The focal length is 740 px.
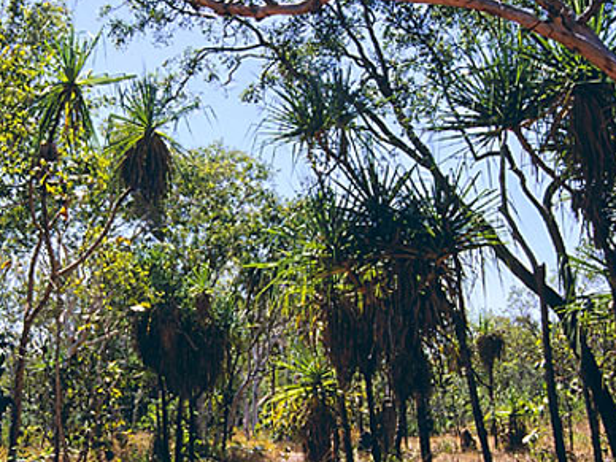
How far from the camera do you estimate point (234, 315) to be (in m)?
18.7

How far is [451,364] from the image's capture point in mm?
9491

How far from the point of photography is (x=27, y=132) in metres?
9.93

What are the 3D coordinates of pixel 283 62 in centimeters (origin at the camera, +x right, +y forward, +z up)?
(-41, 1212, 275)

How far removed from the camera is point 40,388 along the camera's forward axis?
8.58 m

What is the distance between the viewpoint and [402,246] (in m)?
8.92

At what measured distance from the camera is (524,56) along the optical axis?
862 cm

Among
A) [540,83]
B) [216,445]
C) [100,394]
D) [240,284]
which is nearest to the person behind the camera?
[100,394]

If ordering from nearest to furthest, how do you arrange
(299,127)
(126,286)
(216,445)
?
(299,127) < (126,286) < (216,445)

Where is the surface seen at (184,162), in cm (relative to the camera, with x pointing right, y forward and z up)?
(-364, 2157, 201)

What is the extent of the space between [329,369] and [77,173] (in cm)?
615

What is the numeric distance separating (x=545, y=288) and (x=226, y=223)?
14.7 m

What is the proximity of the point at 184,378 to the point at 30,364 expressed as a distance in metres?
9.06

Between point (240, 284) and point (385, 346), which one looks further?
point (240, 284)

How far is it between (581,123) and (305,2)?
3.25 m

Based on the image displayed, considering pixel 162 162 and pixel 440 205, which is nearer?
pixel 440 205

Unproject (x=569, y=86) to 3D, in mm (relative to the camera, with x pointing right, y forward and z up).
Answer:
(2797, 8226, 1551)

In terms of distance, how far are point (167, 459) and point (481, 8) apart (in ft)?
43.3

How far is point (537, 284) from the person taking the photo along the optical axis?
9457mm

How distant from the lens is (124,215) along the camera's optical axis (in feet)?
54.1

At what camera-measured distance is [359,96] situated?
428 inches

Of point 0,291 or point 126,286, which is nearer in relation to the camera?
point 126,286

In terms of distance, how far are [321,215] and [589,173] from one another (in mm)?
3138
